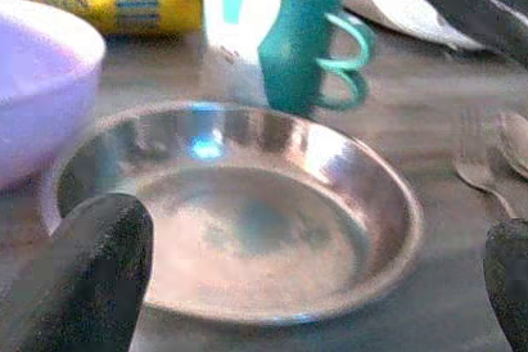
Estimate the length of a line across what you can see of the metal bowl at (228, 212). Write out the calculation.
Real span ≈ 15.0 cm
Edge pixels: (41, 189), (420, 236)
Span in the image = √((420 − 41)² + (236 − 189)²) = 382 px
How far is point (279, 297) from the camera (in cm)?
20.8
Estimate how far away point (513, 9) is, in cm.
19.0
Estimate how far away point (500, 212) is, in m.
0.288
